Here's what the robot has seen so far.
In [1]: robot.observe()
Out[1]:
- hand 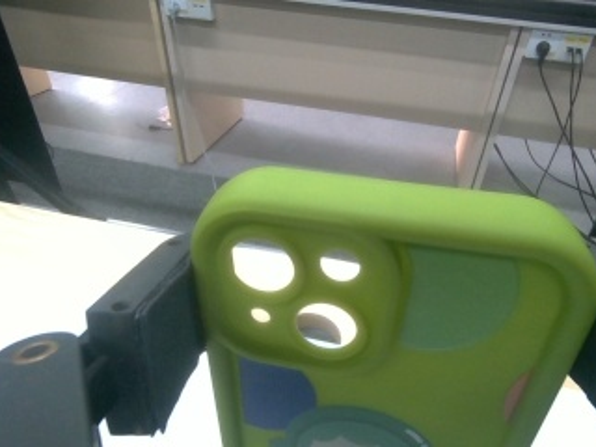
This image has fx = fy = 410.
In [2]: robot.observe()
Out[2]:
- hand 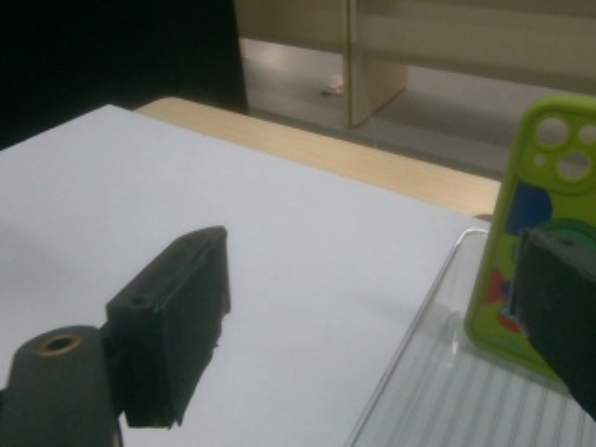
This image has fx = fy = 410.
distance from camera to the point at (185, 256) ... 0.08 meters.
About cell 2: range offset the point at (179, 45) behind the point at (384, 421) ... 1.24 meters.
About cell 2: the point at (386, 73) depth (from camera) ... 1.93 meters.
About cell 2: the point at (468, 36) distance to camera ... 1.38 meters.
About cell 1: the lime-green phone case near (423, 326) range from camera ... 0.08 meters.
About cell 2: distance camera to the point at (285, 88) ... 2.32 meters.
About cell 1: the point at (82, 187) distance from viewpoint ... 1.66 meters.
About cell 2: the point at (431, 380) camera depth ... 0.24 meters.
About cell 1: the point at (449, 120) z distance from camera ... 1.39 meters.
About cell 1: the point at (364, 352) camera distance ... 0.08 meters.
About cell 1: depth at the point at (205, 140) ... 1.85 meters.
